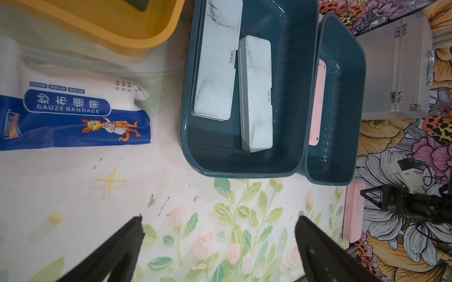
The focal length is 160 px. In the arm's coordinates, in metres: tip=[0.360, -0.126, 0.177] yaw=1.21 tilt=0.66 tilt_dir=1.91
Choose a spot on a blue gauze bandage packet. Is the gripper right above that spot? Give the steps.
Blue gauze bandage packet: pixel (73, 114)
Going straight down, the gripper lands at: (164, 166)
Gap right in the image: about -0.093 m
Gap up in the image: about 0.069 m
Image right, in the arm's axes = (cos(yaw), sin(yaw)) = (cos(1.21), sin(1.21)) = (0.353, 0.936)
Image up, in the arm's axes = (-sin(yaw), cos(yaw)) = (-0.936, 0.353)
Move = gap right * image right + gap up * image up = -0.093 * (0.353, 0.936) + 0.069 * (-0.936, 0.353) = (-0.097, -0.063) m
Target = tip + move = (0.360, -0.126) + (-0.097, -0.063) = (0.263, -0.189) m
Distance to move = sqrt((-0.097)^2 + (-0.063)^2) = 0.116 m
Lined up (within 0.02 m)? 0.116 >= 0.02, so no
